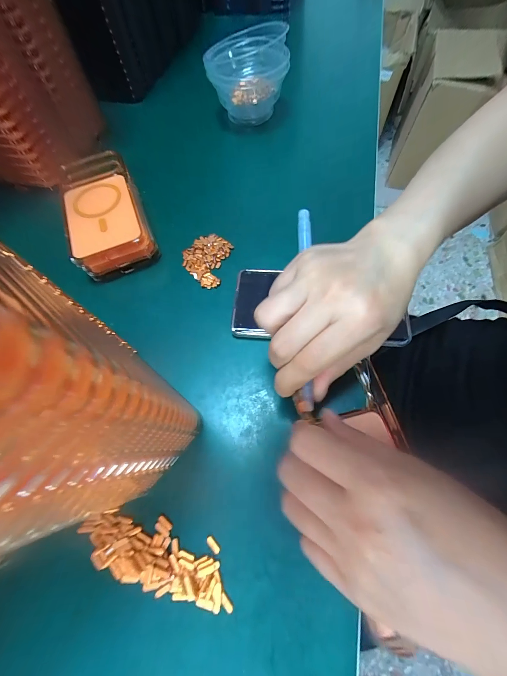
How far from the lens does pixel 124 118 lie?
0.449 meters

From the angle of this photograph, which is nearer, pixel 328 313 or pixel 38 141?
pixel 328 313

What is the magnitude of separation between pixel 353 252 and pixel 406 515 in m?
0.152

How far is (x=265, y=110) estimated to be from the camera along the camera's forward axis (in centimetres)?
39.5

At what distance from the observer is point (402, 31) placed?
166.4 centimetres

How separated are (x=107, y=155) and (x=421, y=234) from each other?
0.369m

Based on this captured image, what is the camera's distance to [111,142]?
0.455 meters

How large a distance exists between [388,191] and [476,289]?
0.731m

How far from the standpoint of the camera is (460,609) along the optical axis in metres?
0.107

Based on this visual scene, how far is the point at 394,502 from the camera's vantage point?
0.114 metres

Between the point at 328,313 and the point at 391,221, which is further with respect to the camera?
the point at 391,221

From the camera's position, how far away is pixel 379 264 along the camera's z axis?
7.07 inches

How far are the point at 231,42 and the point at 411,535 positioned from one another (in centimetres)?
57.8

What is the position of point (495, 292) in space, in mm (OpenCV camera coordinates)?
(1060, -201, 1182)

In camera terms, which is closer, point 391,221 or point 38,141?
point 391,221

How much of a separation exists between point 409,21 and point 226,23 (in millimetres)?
2015

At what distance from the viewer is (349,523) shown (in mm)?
117

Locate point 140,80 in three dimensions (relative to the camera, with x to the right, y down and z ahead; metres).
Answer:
(-0.180, -0.408, 0.429)

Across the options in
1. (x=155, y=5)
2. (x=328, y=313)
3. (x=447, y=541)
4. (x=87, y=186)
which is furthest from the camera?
(x=155, y=5)

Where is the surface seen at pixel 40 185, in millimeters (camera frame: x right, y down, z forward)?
(-287, -206, 364)

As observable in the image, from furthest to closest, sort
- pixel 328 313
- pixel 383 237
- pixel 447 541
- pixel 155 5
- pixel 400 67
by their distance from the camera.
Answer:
1. pixel 400 67
2. pixel 155 5
3. pixel 383 237
4. pixel 328 313
5. pixel 447 541

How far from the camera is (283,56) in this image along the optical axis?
37.5 cm

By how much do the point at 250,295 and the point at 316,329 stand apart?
0.117 metres
